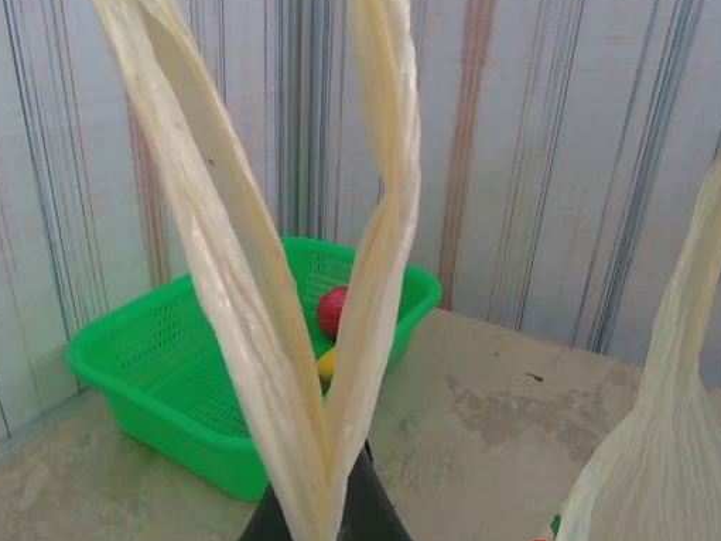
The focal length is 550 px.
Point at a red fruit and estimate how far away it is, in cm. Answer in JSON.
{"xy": [330, 307], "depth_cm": 67.4}
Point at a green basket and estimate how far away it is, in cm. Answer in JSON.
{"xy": [151, 353], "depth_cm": 60.0}
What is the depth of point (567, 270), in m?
0.741
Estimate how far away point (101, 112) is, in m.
0.576
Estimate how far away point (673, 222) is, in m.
0.659
